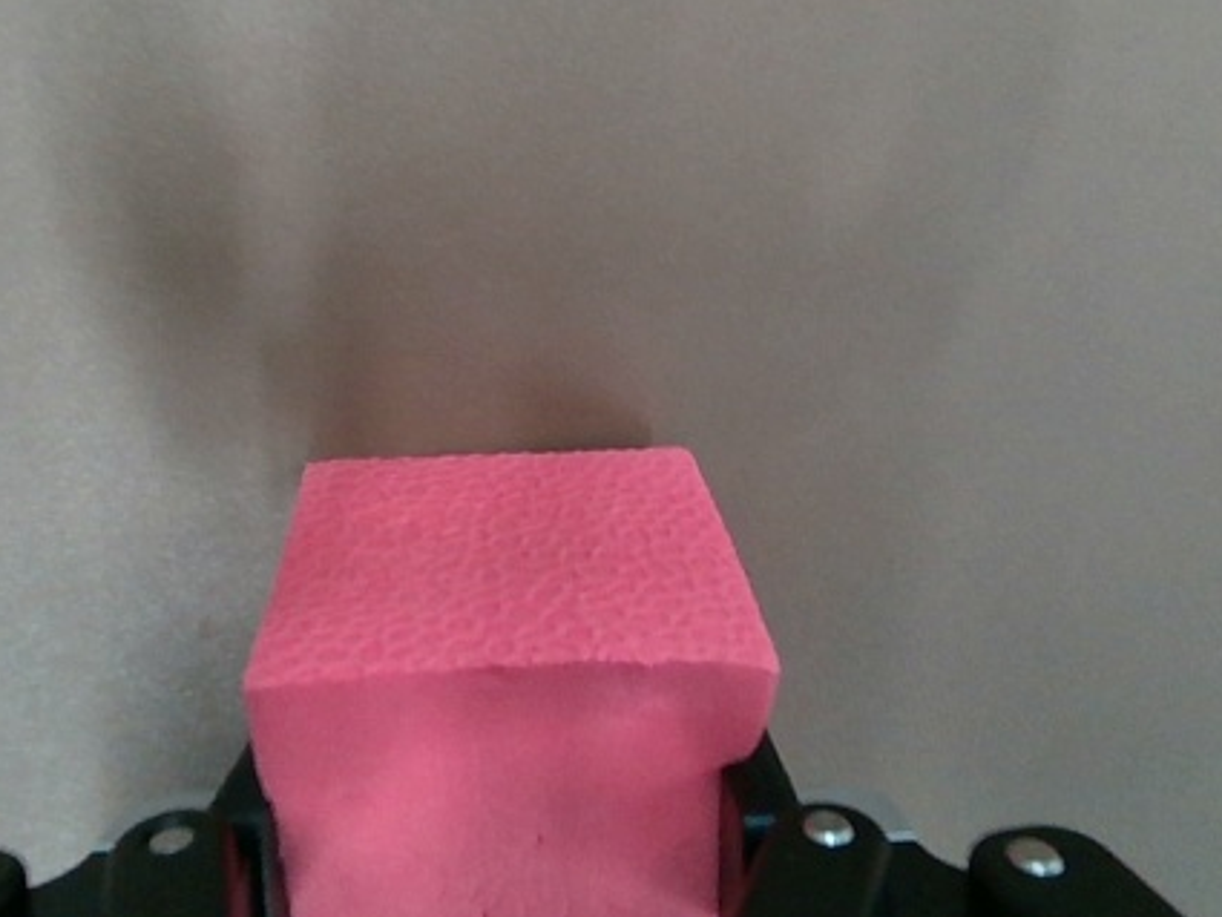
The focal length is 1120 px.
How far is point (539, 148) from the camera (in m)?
0.163
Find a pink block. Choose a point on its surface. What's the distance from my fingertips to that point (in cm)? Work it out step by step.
Where the fingertips would meet: at (517, 725), depth ≈ 16.4 cm
Pink block: at (510, 674), depth ≈ 11.6 cm
Forward = object depth − fingertip depth = 11.6 − 16.4 = -4.8 cm
Right of the fingertips ≈ 0.2 cm
Down from the fingertips ≈ -2.3 cm
Total distance = √(forward² + right² + down²) = √((-4.8)² + 0.2² + (-2.3)²) = 5.3 cm
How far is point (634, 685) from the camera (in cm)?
11.8
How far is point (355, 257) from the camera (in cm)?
16.3
